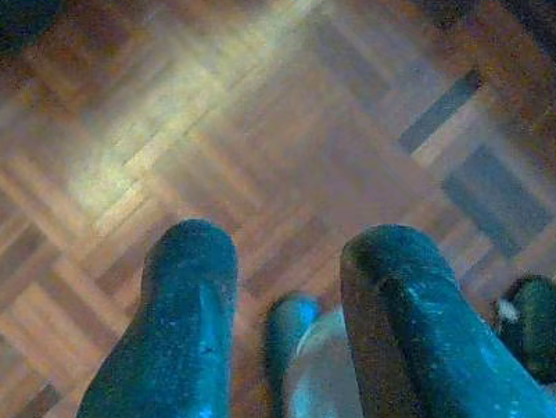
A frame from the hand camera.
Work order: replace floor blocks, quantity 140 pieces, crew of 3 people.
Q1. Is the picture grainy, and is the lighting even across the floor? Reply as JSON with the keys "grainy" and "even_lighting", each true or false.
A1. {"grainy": true, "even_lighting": false}

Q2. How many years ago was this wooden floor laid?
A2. Can't tell from the photo.

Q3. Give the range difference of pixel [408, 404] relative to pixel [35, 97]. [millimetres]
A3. -559

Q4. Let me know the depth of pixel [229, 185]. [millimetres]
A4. 635

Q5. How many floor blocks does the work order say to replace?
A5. The work order says to replace 140 pieces.

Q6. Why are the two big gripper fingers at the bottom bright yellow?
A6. They aren't yellow; the two big fingers look dark teal-blue.

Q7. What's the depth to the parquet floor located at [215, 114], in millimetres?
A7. 635

